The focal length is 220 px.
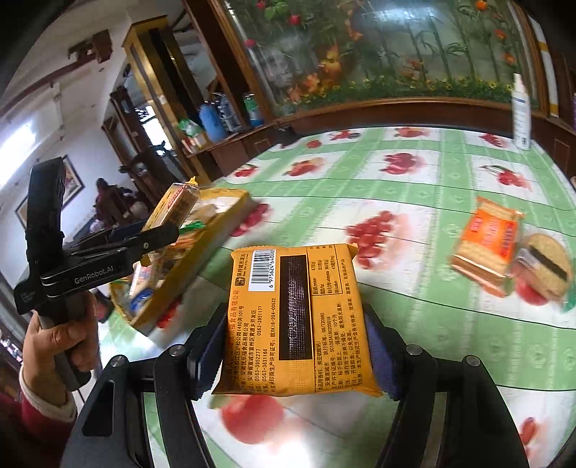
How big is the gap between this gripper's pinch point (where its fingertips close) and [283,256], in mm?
32

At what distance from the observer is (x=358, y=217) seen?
0.881 feet

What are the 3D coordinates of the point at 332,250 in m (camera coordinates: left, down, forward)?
(-0.023, 0.002, 0.128)

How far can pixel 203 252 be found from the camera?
0.311 m

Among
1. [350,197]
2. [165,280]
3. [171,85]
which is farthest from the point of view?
[171,85]

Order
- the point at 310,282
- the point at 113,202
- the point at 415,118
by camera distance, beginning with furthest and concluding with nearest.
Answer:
the point at 113,202 → the point at 415,118 → the point at 310,282

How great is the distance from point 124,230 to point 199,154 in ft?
6.850

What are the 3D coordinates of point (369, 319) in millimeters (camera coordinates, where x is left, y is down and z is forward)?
(-34, 33, 93)

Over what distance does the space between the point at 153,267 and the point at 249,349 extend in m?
0.243

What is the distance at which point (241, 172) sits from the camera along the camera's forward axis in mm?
577

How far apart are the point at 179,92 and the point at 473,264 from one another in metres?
2.531

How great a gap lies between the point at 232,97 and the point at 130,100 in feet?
9.272

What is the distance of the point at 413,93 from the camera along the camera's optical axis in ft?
2.725

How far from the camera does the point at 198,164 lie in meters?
2.010

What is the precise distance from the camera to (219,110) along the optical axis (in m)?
1.524

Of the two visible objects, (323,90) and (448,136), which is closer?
(448,136)

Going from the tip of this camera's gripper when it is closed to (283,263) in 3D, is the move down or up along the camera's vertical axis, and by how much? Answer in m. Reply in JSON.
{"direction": "up", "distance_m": 0.028}

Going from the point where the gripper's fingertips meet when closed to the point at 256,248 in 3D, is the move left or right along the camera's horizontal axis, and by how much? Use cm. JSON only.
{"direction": "left", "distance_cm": 2.3}

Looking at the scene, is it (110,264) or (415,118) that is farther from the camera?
(415,118)

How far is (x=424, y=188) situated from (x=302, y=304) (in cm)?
26.8

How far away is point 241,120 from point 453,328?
1787 mm

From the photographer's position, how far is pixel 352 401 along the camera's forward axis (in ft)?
0.408

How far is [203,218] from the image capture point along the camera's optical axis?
0.340 m

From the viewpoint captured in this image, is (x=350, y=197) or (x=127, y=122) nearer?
(x=350, y=197)

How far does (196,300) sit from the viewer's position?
0.263 metres

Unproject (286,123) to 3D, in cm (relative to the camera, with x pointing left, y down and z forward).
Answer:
(4.7, -84.3, 133.5)

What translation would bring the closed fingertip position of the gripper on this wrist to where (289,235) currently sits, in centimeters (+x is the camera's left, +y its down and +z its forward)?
(0.6, -5.2, 16.3)
